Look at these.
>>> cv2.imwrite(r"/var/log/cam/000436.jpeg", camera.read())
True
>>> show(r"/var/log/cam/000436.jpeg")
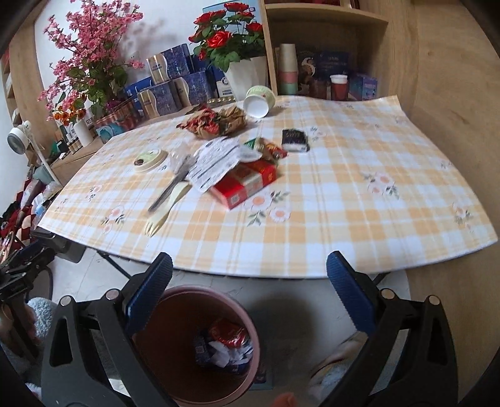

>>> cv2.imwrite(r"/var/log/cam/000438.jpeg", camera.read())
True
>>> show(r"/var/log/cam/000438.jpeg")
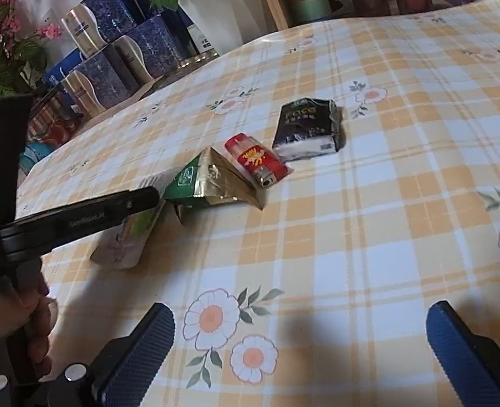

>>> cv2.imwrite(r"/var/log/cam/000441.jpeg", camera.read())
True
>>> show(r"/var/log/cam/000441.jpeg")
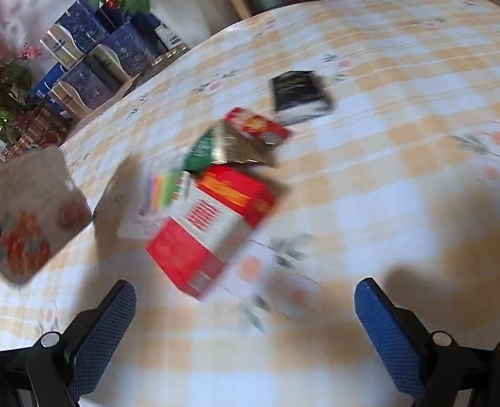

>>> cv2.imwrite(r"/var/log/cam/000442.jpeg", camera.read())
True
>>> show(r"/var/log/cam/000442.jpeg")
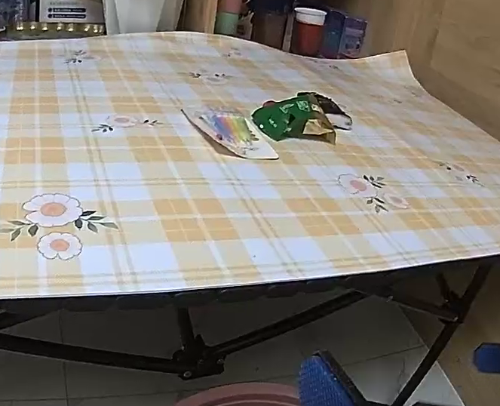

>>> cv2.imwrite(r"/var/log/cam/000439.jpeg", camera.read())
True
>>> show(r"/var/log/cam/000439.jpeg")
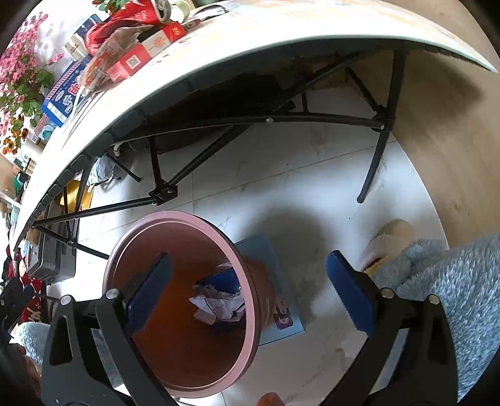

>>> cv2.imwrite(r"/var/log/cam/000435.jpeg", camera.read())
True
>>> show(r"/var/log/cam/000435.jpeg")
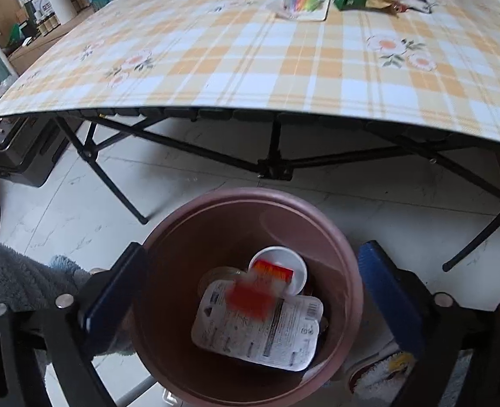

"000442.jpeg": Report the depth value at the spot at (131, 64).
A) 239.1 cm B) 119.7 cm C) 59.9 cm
C
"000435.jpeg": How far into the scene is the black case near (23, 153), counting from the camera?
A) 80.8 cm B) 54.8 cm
A
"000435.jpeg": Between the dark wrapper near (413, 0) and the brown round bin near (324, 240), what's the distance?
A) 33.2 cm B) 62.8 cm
A
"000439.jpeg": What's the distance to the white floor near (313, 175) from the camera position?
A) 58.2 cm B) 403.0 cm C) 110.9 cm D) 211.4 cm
A
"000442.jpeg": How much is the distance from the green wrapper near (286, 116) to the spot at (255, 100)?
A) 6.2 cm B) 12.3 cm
B
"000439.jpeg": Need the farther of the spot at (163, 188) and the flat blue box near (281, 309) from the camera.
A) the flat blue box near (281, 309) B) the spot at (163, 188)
A
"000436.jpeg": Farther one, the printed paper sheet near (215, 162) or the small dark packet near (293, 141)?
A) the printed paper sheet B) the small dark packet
B
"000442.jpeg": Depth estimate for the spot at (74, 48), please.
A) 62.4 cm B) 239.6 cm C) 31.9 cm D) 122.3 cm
A
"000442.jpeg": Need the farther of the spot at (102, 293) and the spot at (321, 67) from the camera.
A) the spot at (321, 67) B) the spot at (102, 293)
A
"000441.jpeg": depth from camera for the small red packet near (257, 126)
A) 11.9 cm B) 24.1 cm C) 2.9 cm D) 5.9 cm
B
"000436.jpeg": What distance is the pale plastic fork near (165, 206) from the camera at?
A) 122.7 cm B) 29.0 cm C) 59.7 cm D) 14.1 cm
B
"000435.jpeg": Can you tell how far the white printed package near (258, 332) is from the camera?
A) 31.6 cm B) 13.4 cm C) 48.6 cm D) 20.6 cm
A
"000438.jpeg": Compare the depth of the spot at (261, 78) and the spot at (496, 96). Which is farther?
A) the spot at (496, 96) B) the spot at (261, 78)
B
